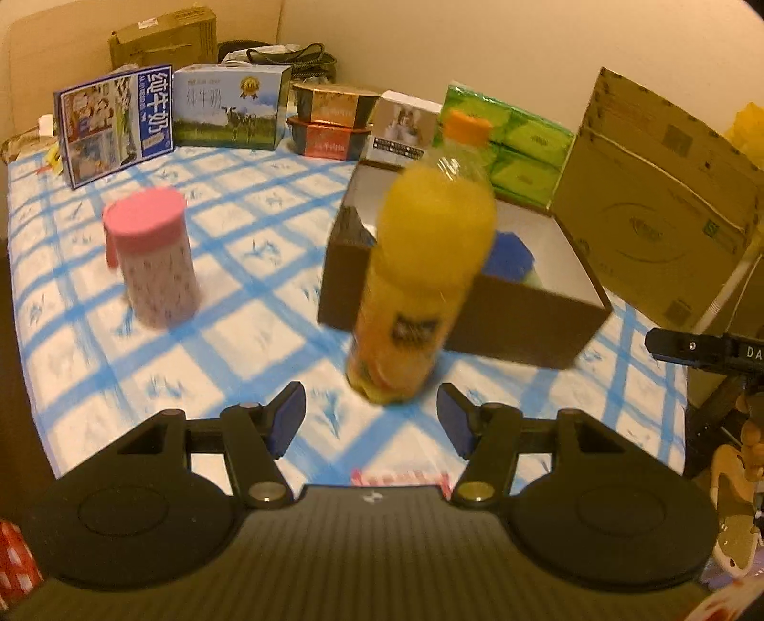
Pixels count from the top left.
> To crop away whatever lies beyond the pink-lidded cup, on the side opposite the orange juice bottle located at (x=420, y=268), which edge of the image would you trim, left or right?
Left.
> If I want to set a napkin beside the orange juice bottle located at (x=420, y=268) on the side facing the pink-lidded cup, which side of the orange juice bottle located at (x=420, y=268) is that in the image, right or left?
Left.
